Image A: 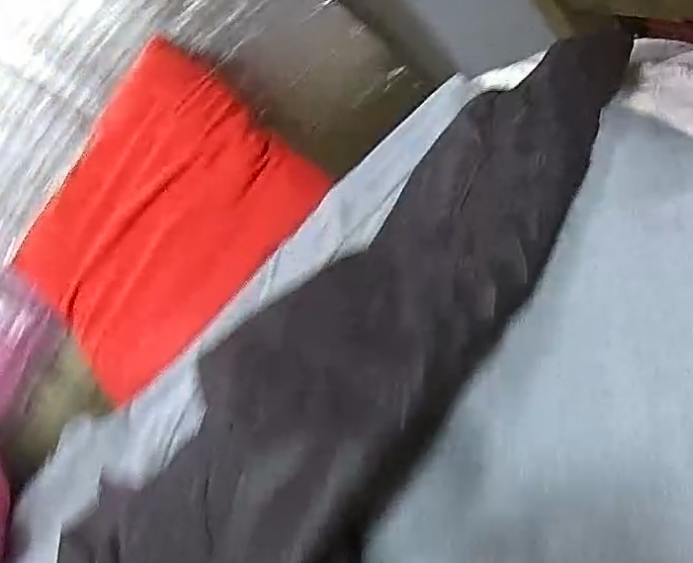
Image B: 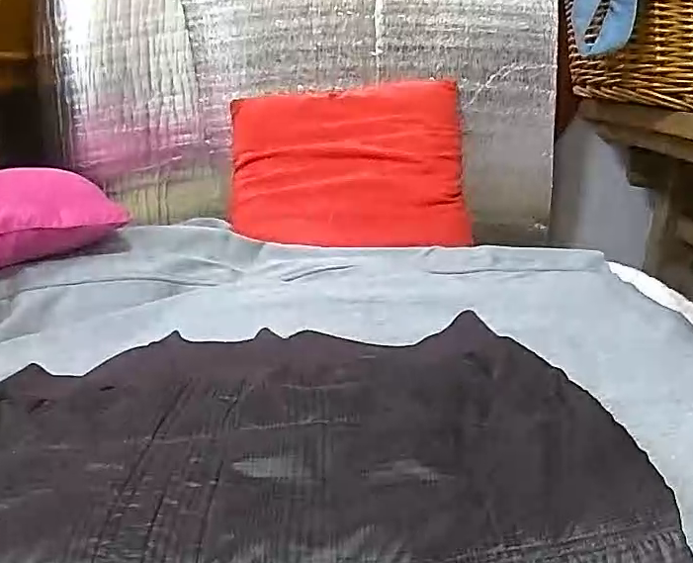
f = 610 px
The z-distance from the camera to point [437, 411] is 349 mm.
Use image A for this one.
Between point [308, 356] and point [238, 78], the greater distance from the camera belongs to point [238, 78].
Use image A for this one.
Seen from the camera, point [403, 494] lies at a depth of 272 mm.
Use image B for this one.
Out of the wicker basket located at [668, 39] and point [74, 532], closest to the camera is point [74, 532].
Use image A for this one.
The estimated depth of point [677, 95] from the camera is 338 mm.
